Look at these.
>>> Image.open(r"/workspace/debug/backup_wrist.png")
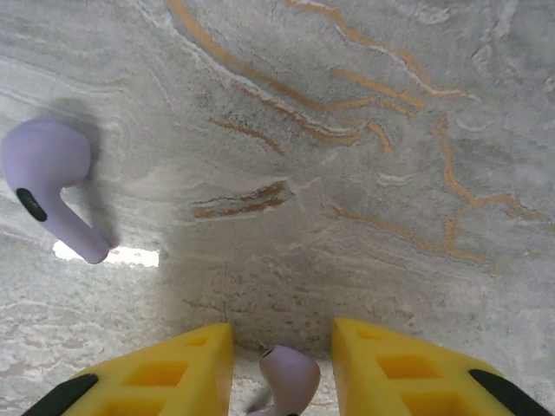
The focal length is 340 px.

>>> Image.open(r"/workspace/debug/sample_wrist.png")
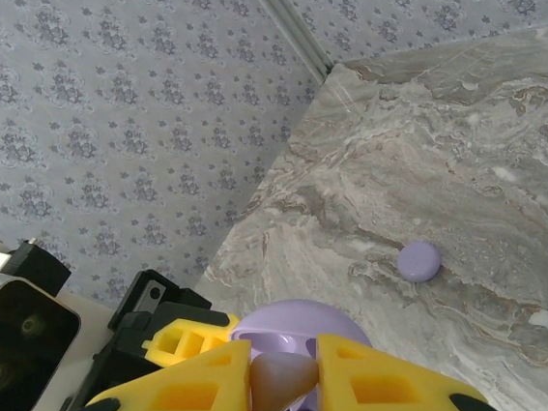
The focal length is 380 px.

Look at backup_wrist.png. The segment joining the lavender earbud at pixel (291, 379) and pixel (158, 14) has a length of 3.5 inches.
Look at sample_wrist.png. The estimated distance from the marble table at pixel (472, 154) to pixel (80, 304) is 19.0 inches.
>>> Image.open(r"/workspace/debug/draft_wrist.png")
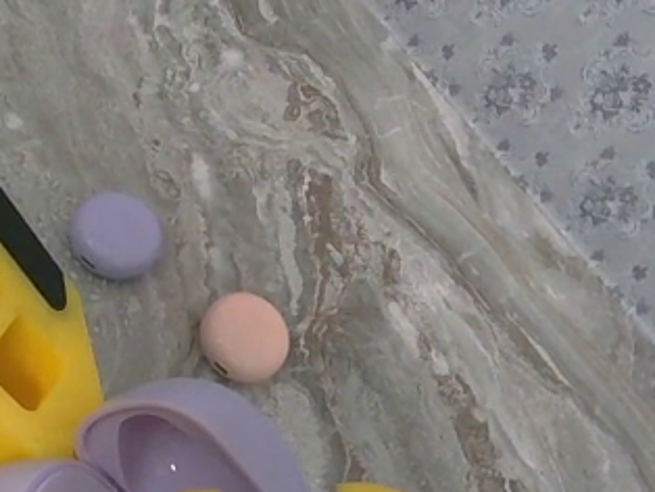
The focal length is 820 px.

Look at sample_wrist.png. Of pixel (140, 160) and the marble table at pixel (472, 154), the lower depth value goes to the marble table at pixel (472, 154).
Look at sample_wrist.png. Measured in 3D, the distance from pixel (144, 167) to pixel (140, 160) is 0.6 inches.
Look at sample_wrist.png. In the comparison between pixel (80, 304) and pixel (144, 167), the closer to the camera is pixel (80, 304).
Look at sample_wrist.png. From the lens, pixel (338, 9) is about 28.9 inches away.
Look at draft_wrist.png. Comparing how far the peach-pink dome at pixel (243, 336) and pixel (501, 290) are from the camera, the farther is pixel (501, 290).
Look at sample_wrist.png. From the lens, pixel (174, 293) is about 8.2 inches away.
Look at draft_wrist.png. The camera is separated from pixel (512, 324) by 22.5 inches.
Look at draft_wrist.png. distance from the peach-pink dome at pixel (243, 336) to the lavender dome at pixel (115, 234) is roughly 3.4 inches
